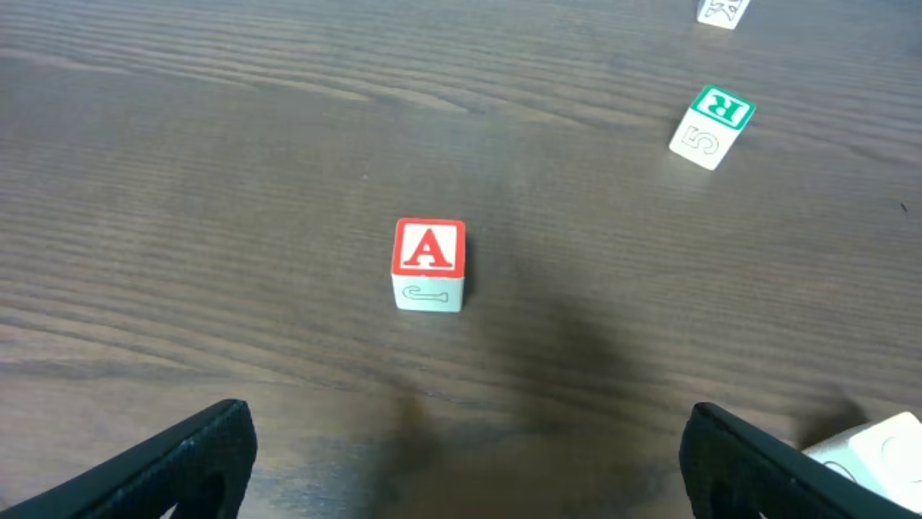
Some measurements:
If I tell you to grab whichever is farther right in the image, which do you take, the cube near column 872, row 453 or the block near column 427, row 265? the cube
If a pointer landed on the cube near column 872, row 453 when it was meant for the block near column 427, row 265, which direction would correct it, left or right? left
